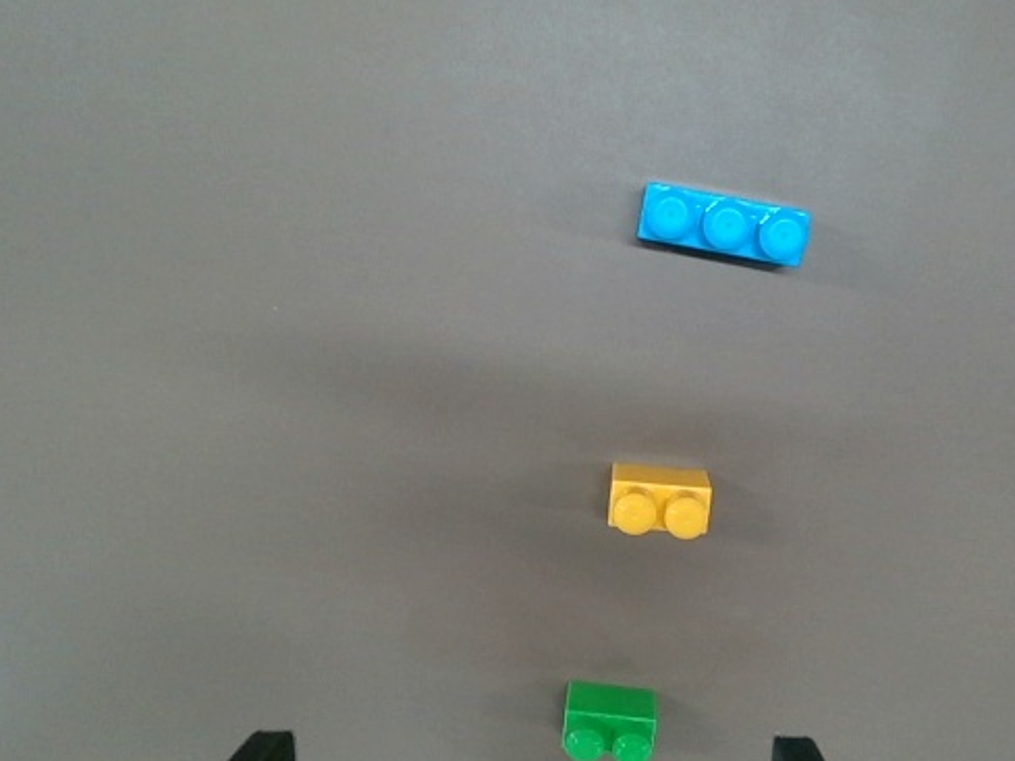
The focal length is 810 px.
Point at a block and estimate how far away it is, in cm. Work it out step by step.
Position in the image: (679, 216)
Endpoints: (643, 210), (806, 240)
Size in the image = √((806 − 643)² + (240 − 210)²) = 166 px
Physical size ≈ 9.2 cm
Distance from the camera = focal length × physical size ÷ size in the image = 810 × 9.2 ÷ 166 = 44.9 cm
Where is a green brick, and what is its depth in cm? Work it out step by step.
Position in the image: (607, 718)
Endpoints: (565, 720), (654, 728)
Size in the image = √((654 − 565)² + (728 − 720)²) = 89 px
Physical size ≈ 6.1 cm
Distance from the camera = focal length × physical size ÷ size in the image = 810 × 6.1 ÷ 89 = 55.5 cm
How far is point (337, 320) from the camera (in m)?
0.515
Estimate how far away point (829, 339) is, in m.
0.509
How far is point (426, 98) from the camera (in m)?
0.475
